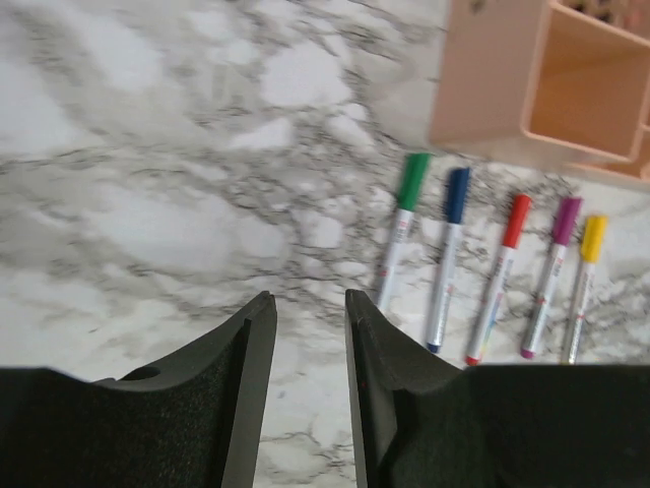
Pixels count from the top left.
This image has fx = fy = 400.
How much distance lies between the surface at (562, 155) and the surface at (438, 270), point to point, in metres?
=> 0.113 m
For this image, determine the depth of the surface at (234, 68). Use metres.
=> 0.232 m
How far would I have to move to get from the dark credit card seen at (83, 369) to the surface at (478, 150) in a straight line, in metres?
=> I can't spot any dark credit card.
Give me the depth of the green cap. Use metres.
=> 0.271 m
